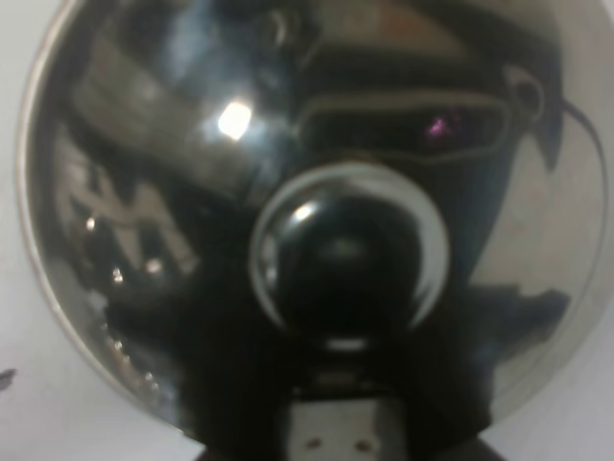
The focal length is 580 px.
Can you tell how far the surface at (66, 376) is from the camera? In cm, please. 23.3 cm
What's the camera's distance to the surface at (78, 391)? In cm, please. 24.1 cm
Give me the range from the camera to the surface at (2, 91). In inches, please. 6.3 in
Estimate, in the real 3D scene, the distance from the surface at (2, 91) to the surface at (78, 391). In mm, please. 132 mm
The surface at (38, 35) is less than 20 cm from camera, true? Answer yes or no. yes
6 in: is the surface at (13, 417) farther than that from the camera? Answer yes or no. yes
